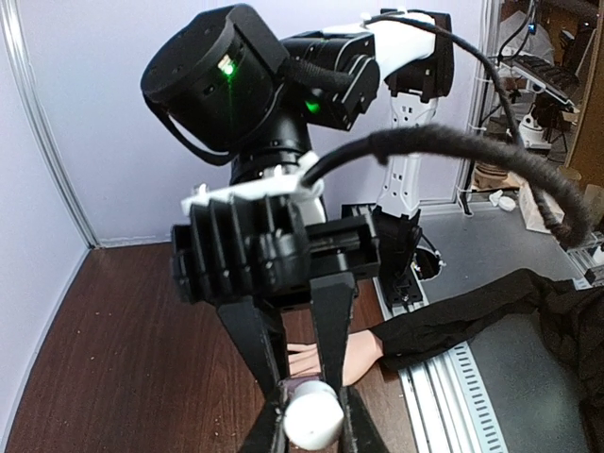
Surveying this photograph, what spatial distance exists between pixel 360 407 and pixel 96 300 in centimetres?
70.4

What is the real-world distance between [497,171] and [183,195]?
82.2cm

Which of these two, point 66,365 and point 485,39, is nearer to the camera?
point 66,365

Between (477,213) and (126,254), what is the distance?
0.886 metres

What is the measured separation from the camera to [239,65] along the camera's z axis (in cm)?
13.9

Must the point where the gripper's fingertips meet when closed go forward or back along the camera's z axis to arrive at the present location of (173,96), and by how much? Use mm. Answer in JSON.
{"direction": "forward", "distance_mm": 35}

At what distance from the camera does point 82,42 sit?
0.460 meters

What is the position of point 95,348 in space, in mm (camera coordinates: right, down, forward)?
(-409, 214, 485)

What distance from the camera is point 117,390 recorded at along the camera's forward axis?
1.390 feet

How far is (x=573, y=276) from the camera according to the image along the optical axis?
21.42 inches

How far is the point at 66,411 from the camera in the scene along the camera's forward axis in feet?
1.249

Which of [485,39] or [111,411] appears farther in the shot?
[485,39]

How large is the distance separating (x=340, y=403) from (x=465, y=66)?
72.1 cm

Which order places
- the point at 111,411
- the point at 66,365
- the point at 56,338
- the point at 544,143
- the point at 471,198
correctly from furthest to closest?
the point at 544,143 → the point at 471,198 → the point at 56,338 → the point at 66,365 → the point at 111,411

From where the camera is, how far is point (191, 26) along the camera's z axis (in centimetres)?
13.6

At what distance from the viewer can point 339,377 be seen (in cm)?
13.8

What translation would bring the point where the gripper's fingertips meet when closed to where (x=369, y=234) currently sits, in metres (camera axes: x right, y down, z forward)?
(0.028, -0.054, 0.059)

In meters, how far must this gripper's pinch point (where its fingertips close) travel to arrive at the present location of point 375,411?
0.376

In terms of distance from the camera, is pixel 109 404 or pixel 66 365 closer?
pixel 109 404

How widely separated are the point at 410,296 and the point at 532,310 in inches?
9.53

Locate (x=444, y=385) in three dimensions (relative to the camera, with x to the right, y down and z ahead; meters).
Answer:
(0.204, 0.225, 0.416)

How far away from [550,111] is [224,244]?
4198 mm

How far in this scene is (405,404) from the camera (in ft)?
1.328

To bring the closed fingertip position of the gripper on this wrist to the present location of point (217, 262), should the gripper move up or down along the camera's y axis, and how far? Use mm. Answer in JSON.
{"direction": "up", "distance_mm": 47}

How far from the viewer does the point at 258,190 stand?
3.35 inches

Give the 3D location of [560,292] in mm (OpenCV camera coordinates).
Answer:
(457, 102, 452)

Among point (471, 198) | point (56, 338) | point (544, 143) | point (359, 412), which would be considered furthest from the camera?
point (544, 143)
